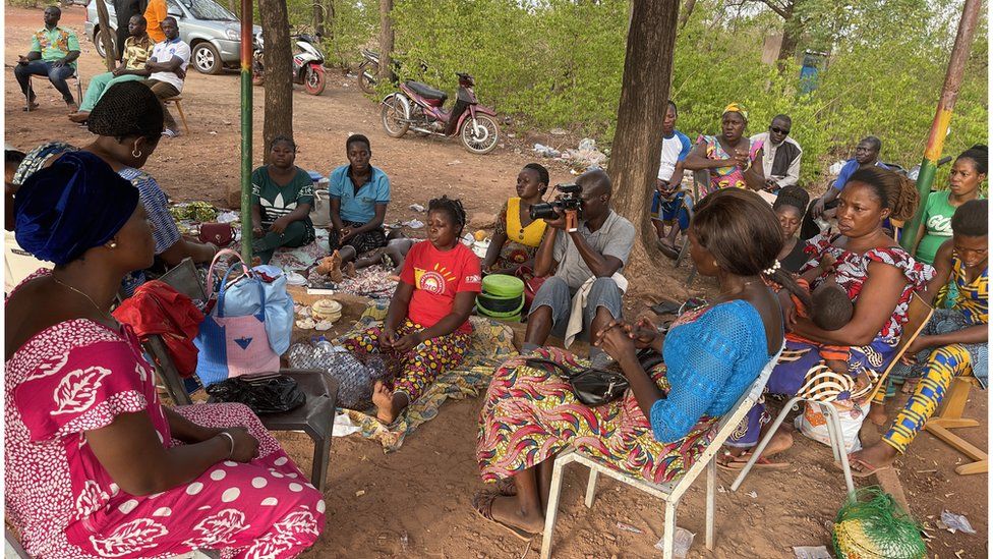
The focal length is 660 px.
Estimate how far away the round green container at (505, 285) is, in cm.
459.4
